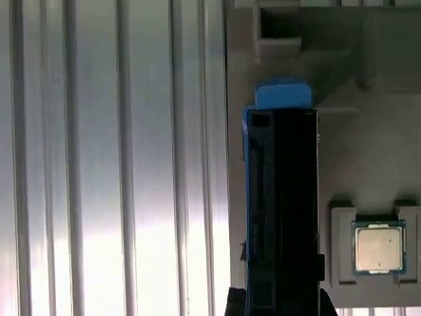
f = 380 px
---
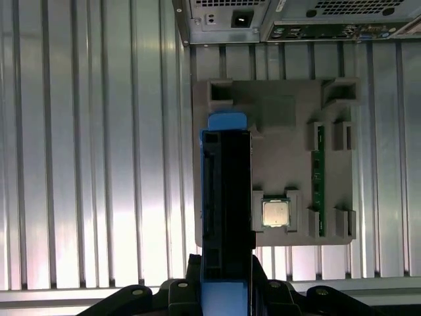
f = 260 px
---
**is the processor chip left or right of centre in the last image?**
right

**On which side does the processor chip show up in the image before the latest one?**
right

